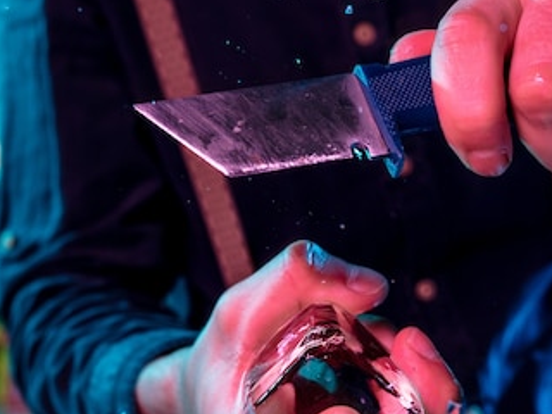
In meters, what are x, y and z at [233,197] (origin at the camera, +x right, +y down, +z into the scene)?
(-0.01, 0.00, 0.34)

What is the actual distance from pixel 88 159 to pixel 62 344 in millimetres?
113

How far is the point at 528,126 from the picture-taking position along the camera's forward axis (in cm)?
31

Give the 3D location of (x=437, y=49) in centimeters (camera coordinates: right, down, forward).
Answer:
(5, -5, 31)

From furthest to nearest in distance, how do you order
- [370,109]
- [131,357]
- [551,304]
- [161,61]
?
[551,304] → [131,357] → [161,61] → [370,109]

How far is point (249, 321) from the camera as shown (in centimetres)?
35

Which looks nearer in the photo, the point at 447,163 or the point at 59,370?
the point at 447,163

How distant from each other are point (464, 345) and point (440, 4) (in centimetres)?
13

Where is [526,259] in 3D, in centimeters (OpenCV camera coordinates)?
(15, 3, 63)

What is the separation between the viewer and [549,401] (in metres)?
0.66

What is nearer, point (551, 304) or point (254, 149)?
point (254, 149)

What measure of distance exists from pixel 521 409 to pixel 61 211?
0.32 m

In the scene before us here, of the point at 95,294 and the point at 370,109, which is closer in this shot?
the point at 370,109

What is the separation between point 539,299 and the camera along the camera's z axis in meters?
0.62

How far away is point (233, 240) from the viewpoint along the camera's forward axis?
36 cm

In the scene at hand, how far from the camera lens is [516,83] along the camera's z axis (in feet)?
1.00

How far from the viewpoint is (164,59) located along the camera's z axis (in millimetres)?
378

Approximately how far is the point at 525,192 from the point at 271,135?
313 millimetres

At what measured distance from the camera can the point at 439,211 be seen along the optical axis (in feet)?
1.49

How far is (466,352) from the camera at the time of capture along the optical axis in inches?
15.7

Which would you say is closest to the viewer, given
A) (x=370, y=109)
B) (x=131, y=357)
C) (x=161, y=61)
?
(x=370, y=109)

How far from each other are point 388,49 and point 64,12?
320mm

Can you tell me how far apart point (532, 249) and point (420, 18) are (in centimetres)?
30
